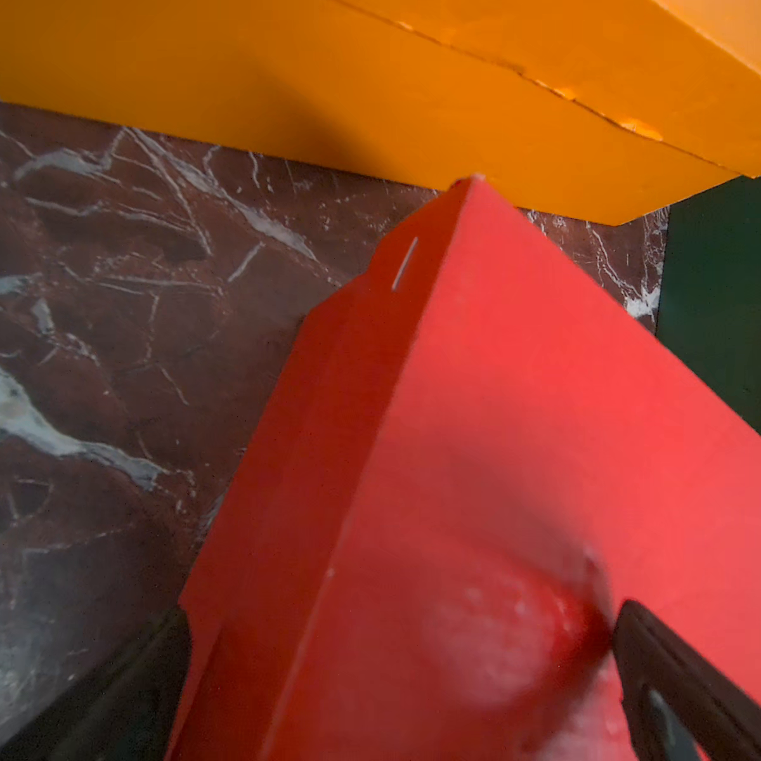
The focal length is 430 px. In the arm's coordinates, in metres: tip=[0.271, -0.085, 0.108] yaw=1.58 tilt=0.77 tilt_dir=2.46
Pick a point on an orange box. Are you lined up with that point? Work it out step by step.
Orange box: at (609, 106)
Spot straight below the gripper: (400, 620)
Offset right in the image ≈ 0.097 m
Offset up in the image ≈ 0.154 m
Image right, in the arm's axes = (cos(yaw), sin(yaw)) = (cos(1.58), sin(1.58)) = (-0.009, 1.000)
Image up, in the arm's axes = (-sin(yaw), cos(yaw)) = (-1.000, -0.009)
Move = offset right × image right + offset up × image up = 0.097 × (-0.009, 1.000) + 0.154 × (-1.000, -0.009) = (-0.155, 0.096) m
New position = tip + move = (0.271, -0.085) + (-0.155, 0.096) = (0.116, 0.011) m
Length of the move = √((-0.155)² + 0.096²) = 0.182 m
Lined up (within 0.02 m)? 0.182 ≥ 0.02, so no
